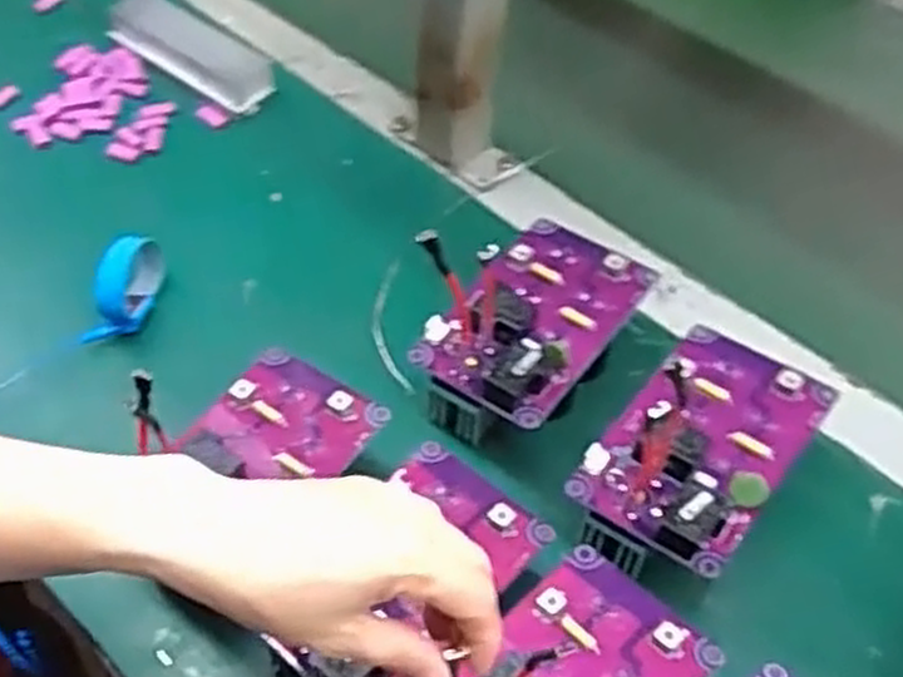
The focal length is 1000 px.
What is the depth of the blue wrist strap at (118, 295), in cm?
64.5
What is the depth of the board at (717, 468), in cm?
53.7
